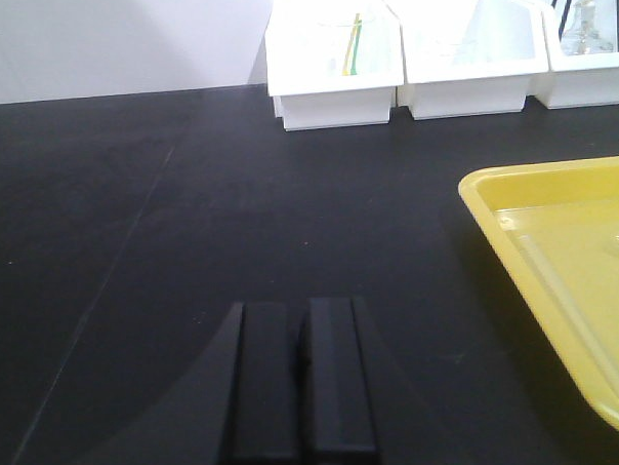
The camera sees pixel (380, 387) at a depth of 0.084 m.
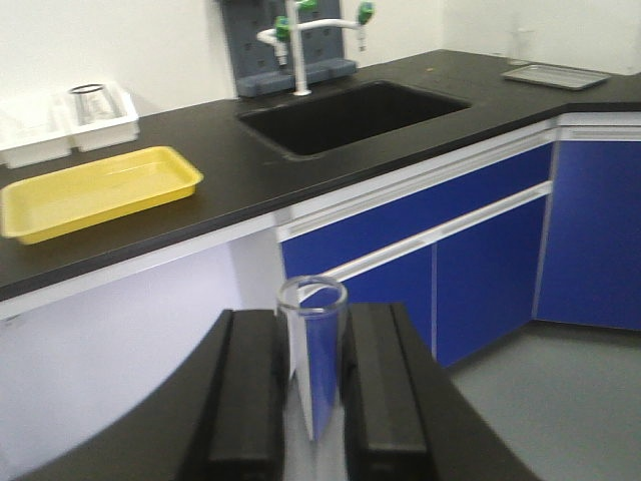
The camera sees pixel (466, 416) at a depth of 0.079 m.
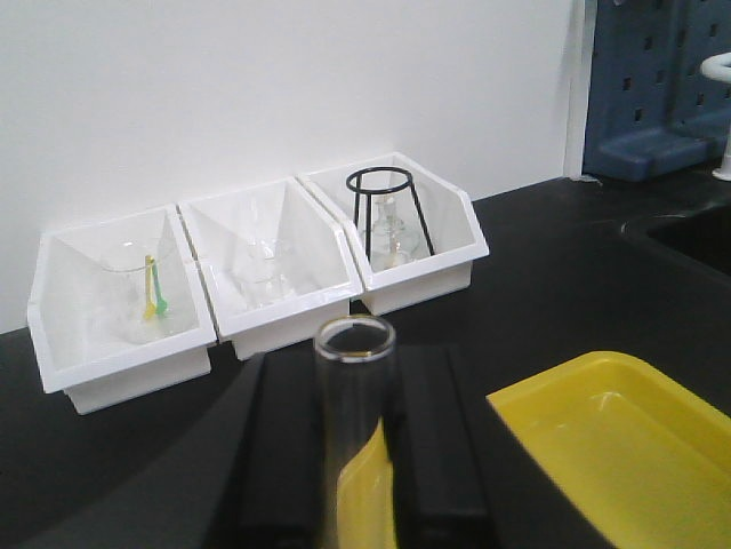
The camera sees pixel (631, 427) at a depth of 0.474 m.
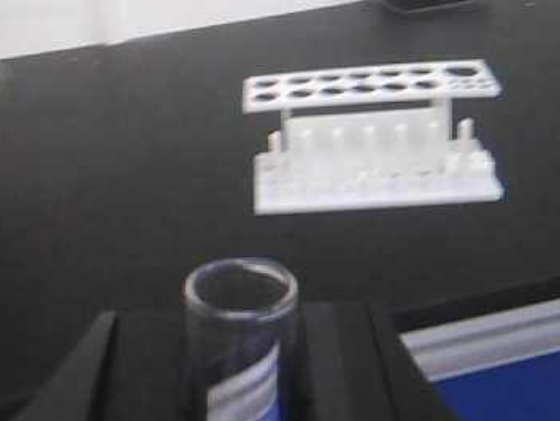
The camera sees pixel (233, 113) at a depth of 0.906 m.
